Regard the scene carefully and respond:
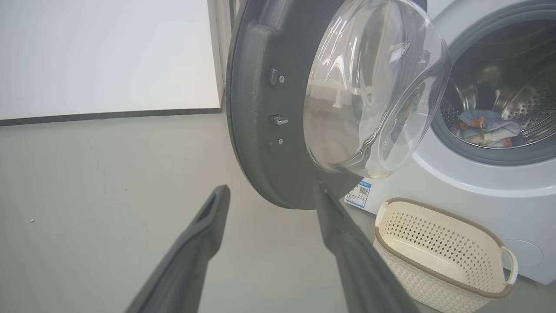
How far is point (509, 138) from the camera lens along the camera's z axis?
1.668ft

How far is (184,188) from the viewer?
81.8 cm

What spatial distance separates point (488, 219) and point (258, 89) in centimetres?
66.3

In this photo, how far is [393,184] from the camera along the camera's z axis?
2.047ft

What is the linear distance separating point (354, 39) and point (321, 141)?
0.137m

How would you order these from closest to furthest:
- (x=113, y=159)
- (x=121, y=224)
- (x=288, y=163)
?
(x=288, y=163) < (x=121, y=224) < (x=113, y=159)

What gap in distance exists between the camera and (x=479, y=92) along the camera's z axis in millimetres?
681

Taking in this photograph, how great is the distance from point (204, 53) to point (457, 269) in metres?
1.612

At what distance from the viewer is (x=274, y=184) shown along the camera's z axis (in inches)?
11.79

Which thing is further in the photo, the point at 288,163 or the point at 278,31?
the point at 288,163

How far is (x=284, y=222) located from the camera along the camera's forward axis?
68.0cm

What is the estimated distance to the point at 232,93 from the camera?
0.235 m

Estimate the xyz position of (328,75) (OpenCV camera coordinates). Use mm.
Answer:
(64, -96, 267)

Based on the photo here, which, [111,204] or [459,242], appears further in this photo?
[111,204]

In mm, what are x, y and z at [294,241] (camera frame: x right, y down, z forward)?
(49, 265, 619)

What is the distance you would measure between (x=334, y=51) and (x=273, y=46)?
89 mm

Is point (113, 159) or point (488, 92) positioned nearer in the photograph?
point (488, 92)

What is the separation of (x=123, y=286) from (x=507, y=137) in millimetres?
1021

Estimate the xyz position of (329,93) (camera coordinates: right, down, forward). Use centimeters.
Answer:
(6.7, -7.5, 27.2)

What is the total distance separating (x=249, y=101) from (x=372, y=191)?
584mm

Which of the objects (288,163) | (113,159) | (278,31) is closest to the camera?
(278,31)

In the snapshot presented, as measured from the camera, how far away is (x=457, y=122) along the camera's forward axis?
56.8 centimetres

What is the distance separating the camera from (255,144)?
0.252 meters
